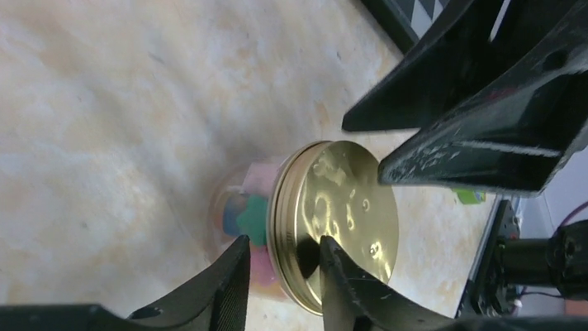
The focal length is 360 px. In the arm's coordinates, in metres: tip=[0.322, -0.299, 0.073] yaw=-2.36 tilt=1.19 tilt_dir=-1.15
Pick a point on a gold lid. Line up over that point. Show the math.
Gold lid: at (331, 202)
Spot straight below the gripper: (284, 245)
Gap right in the picture ≈ 0.016 m
Gap up in the picture ≈ 0.018 m
Picture right, in the arm's axes = (cos(yaw), sin(yaw)) = (cos(-2.36), sin(-2.36)) = (-0.710, -0.704)
Picture up, in the arm's axes = (-sin(yaw), cos(yaw)) = (0.704, -0.710)
Move = gap right × picture right + gap up × picture up = 0.016 × (-0.710, -0.704) + 0.018 × (0.704, -0.710) = (0.001, -0.024) m
Goal = tip + move = (0.322, -0.299) + (0.001, -0.024) = (0.323, -0.323) m
Length of the move = √(0.001² + (-0.024)²) = 0.024 m
Lined up before moving (within 0.02 m)? 0.024 ≥ 0.02, so no
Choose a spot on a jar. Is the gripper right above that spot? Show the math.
Jar: at (304, 196)
Spot straight below the gripper: (284, 245)
Gap right in the picture ≈ 0.001 m
Gap up in the picture ≈ 0.019 m
Picture right, in the arm's axes = (cos(yaw), sin(yaw)) = (cos(-2.36), sin(-2.36)) = (-0.710, -0.704)
Picture up, in the arm's axes = (-sin(yaw), cos(yaw)) = (0.704, -0.710)
Move = gap right × picture right + gap up × picture up = 0.001 × (-0.710, -0.704) + 0.019 × (0.704, -0.710) = (0.013, -0.014) m
Goal = tip + move = (0.322, -0.299) + (0.013, -0.014) = (0.335, -0.313) m
Length of the move = √(0.013² + (-0.014)²) = 0.019 m
Lined up (within 0.02 m)? 0.019 < 0.02, so yes
